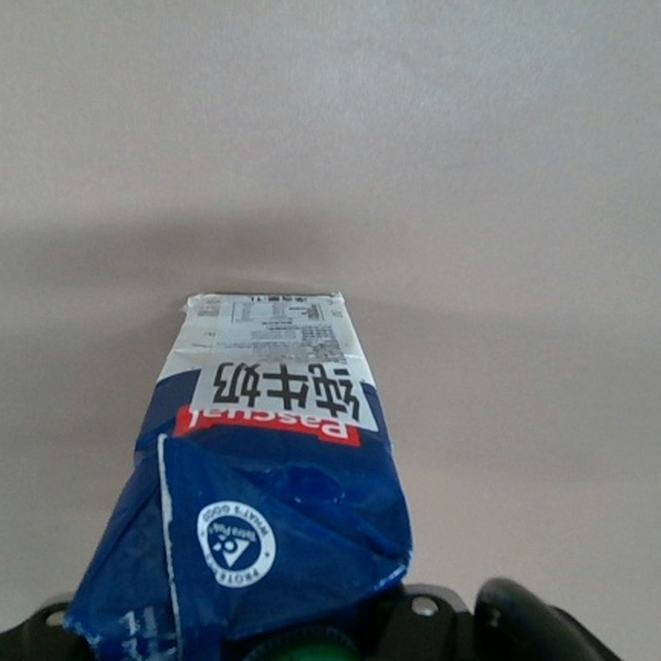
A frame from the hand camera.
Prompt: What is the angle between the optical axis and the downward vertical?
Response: 17°.

